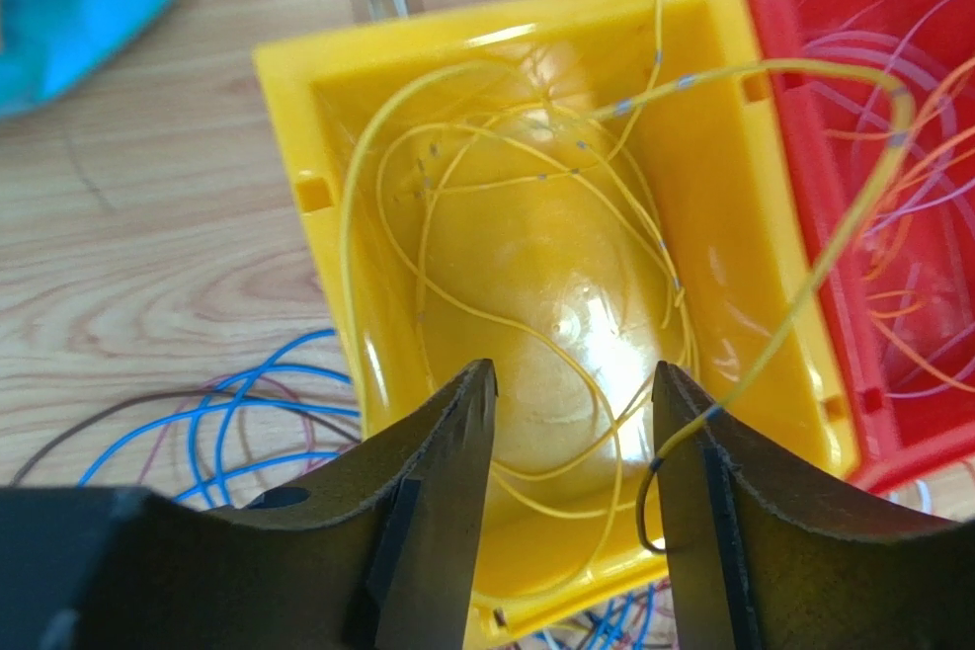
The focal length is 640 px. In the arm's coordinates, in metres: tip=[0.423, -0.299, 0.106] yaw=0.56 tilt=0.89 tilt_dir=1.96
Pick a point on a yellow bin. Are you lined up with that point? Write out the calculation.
Yellow bin: at (530, 253)
Where the gripper would land if lowered vertically: (529, 353)
Gap right in the picture ≈ 0.000 m
Gap up in the picture ≈ 0.036 m
Picture right, in the arm's axes = (cos(yaw), sin(yaw)) = (cos(0.56), sin(0.56)) = (0.847, 0.531)
Picture up, in the arm's axes = (-sin(yaw), cos(yaw)) = (-0.531, 0.847)
Move = gap right * picture right + gap up * picture up = 0.000 * (0.847, 0.531) + 0.036 * (-0.531, 0.847) = (-0.019, 0.030) m
Target = tip + move = (0.423, -0.299) + (-0.019, 0.030) = (0.404, -0.269) m
Distance to move = sqrt((-0.019)^2 + 0.030^2) = 0.036 m
Lined up (within 0.02 m)? 0.036 >= 0.02, so no
